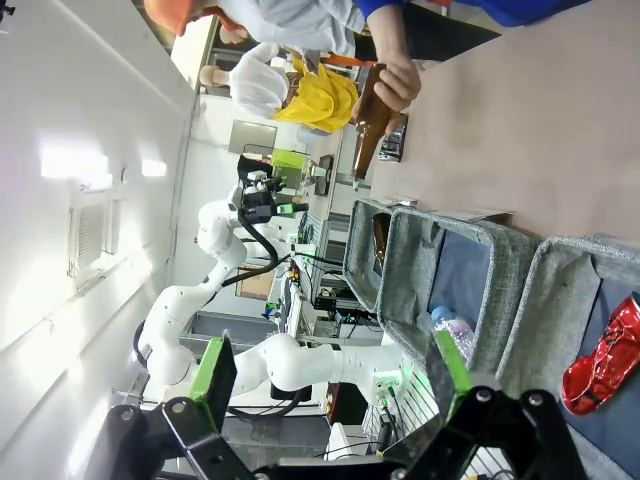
How much distance separates the camera from the crushed red can near (604, 355), in feet?
=> 0.8 feet.
Estimate depth: the point at (185, 111). Give it in feet.
=> 17.1 feet.
Which lies at a shorter distance from the camera: the point at (226, 207) or the point at (98, 78)?
=> The point at (226, 207).
Is the point at (43, 416) set back farther from the camera than the point at (573, 98)?
=> Yes.
distance camera the point at (410, 364)
Give it in feet.
=> 3.2 feet.
